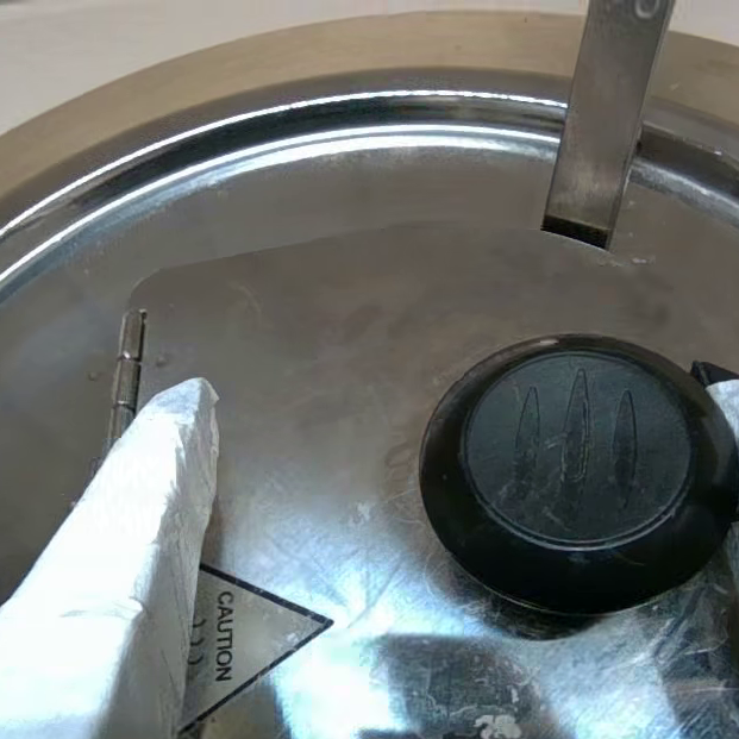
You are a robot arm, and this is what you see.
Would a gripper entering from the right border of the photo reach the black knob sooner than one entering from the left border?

yes

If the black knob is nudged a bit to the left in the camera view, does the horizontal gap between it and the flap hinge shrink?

yes

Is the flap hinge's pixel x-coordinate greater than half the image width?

no

